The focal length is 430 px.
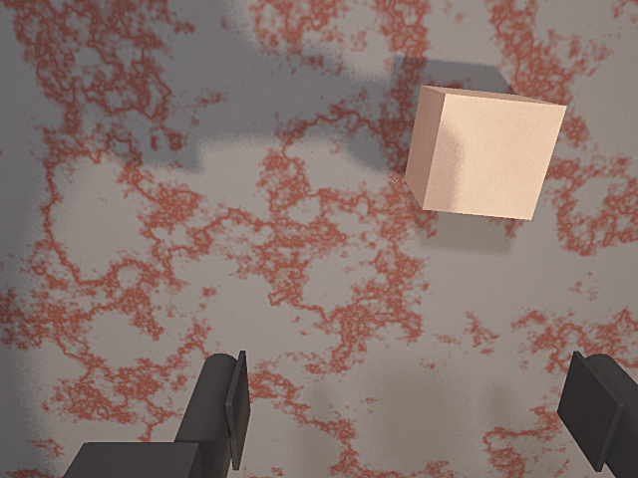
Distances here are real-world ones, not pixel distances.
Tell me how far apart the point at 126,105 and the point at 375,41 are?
10.9 cm

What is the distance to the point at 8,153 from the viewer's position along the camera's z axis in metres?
0.196

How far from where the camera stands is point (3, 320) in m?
0.233

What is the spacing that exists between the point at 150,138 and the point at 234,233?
57 mm

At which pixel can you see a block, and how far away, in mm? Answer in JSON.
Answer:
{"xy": [480, 151], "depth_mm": 152}

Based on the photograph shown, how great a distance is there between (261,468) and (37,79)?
0.808ft

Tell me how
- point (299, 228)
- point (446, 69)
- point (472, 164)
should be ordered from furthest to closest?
point (299, 228), point (446, 69), point (472, 164)

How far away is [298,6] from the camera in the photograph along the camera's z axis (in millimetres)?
171

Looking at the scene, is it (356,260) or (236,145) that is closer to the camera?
(236,145)

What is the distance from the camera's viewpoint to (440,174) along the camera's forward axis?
0.155m

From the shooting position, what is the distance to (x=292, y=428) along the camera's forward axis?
0.260 meters

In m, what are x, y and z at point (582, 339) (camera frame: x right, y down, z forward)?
(0.141, 0.054, 0.231)

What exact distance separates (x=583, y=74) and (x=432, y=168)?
0.280ft

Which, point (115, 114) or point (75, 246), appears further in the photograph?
point (75, 246)

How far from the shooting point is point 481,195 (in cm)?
15.8

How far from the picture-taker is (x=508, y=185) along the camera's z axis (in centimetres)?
15.6

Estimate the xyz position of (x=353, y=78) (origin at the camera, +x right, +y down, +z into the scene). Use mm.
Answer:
(14, -67, 181)

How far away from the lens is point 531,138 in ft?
0.491
